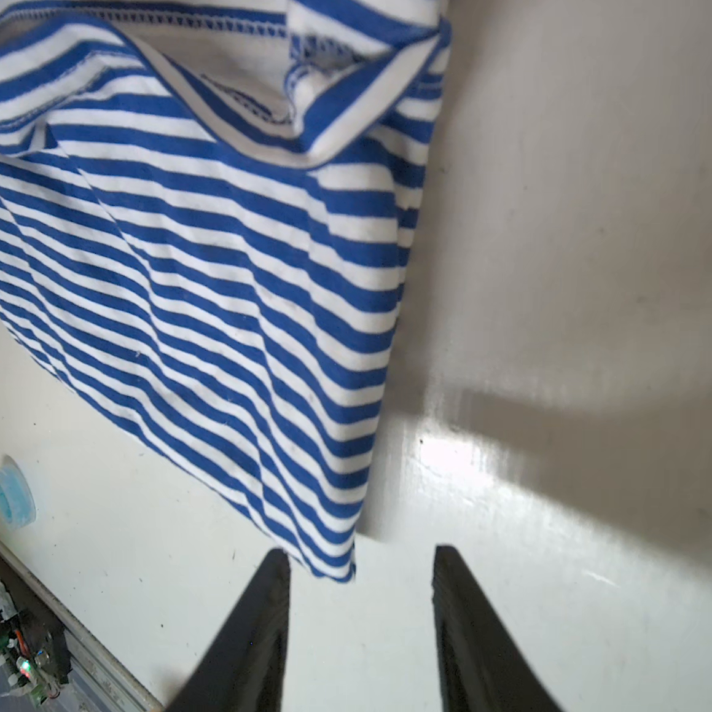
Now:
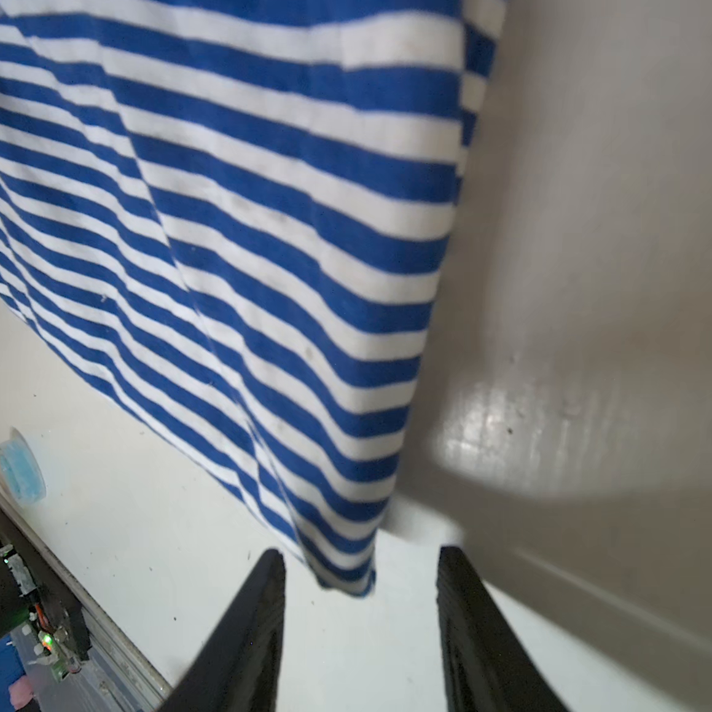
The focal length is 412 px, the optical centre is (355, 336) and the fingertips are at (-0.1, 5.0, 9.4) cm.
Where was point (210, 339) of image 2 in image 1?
[228, 389]
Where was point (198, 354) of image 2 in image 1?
[216, 401]
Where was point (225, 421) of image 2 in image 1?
[237, 453]
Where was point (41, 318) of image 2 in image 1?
[74, 369]
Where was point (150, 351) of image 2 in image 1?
[178, 398]
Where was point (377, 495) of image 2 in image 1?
[356, 498]
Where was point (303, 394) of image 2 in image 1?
[308, 426]
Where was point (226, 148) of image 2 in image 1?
[256, 256]
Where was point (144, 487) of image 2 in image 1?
[138, 503]
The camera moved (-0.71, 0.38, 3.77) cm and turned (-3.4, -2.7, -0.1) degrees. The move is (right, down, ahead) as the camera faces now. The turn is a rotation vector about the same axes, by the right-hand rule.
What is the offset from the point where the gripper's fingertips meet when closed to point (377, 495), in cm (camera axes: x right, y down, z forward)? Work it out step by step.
Same point in image 1: (356, 498)
Lens distortion: small, but non-square pixels can throw off triangulation
Estimated depth: about 9.1 cm
Right of the camera: about 0.5 cm
Down from the camera: about 3.3 cm
Offset = (right, down, depth) - fingertips = (0.5, 3.3, 9.1) - (-0.1, 5.0, 9.4) = (0.6, -1.7, -0.3) cm
Is that point where the fingertips would close? maybe
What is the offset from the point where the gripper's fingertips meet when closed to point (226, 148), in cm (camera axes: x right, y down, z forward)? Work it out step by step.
Same point in image 1: (256, 256)
Lens distortion: small
Corrected for the turn = (256, 256) rotated by (3.4, 2.7, 0.1) degrees = (275, 231)
Shift in y = 231 - 148 = 83 px
Pixels from centre = 231 - 336 = -105 px
Depth = (focal length * move down - pixels from centre * move ahead) / shift = (412 * 0.38 - (-105) * 3.77) / 83 = (156.56 - (-395.85)) / 83 = 552.41 / 83 = 6.7 cm
Right of the camera = (x - centre x) * depth / focal length = (226 - 355) * 6.7 / 412 = -2.1 cm
Down from the camera = (y - centre y) * depth / focal length = (148 - 336) * 6.7 / 412 = -3.1 cm
Offset = (right, down, depth) - fingertips = (-2.1, -3.1, 6.7) - (-0.1, 5.0, 9.4) = (-2.0, -8.1, -2.7) cm
Is that point where the fingertips would close? no
